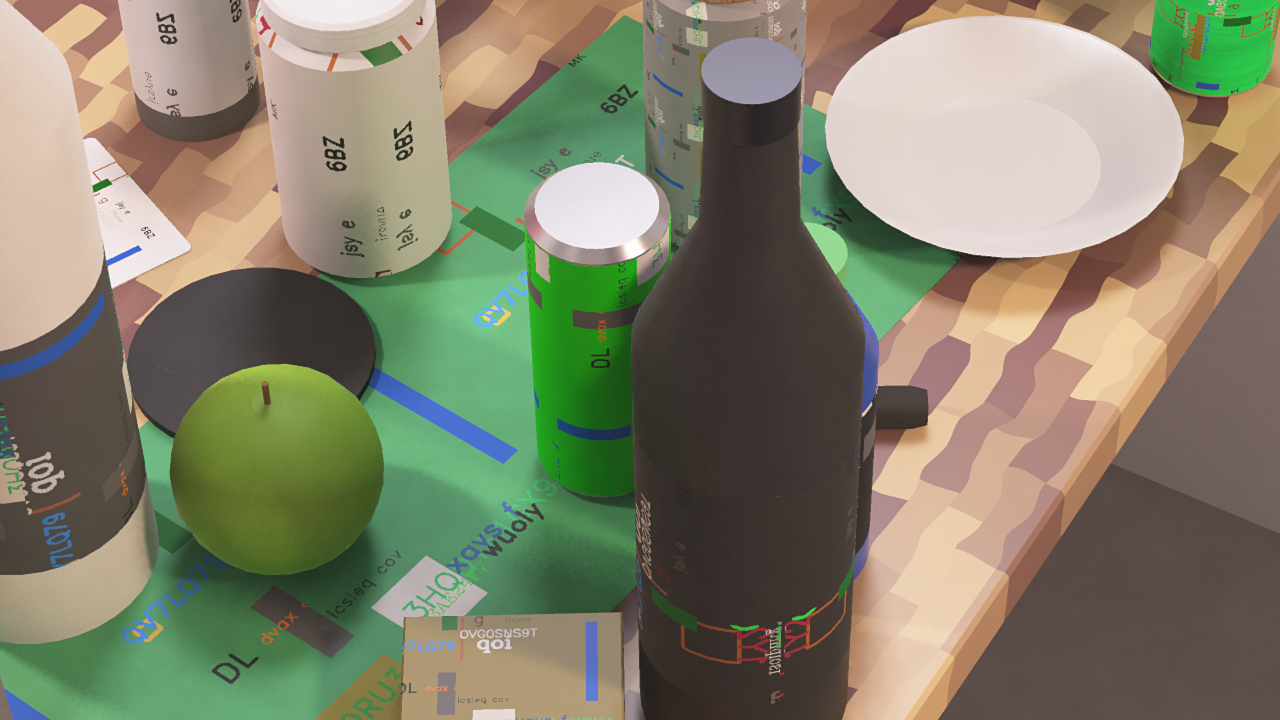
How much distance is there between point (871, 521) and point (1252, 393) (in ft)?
3.160

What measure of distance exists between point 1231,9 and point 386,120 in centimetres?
36.4

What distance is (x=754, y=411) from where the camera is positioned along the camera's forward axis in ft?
3.346

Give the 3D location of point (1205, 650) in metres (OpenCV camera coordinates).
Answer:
(0.376, 0.193, 2.152)

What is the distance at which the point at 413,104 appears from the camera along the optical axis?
49.98 inches

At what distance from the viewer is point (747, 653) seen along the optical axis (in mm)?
1106

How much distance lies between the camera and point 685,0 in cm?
124.0

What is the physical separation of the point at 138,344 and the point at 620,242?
0.815 feet

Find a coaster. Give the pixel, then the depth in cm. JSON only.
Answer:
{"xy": [245, 336], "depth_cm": 130.4}

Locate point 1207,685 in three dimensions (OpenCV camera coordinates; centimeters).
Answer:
(37.4, 21.5, 213.2)

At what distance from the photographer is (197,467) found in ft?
3.874

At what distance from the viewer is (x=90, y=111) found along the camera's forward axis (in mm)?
1405

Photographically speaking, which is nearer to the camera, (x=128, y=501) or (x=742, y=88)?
(x=742, y=88)

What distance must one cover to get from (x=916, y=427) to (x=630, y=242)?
0.569 feet

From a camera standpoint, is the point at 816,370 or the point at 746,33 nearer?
the point at 816,370

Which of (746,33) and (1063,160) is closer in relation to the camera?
(746,33)

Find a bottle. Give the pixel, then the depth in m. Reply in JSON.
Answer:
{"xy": [746, 428], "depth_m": 1.023}

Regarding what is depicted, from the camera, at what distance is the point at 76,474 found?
45.23 inches

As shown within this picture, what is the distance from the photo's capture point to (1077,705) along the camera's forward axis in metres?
2.122
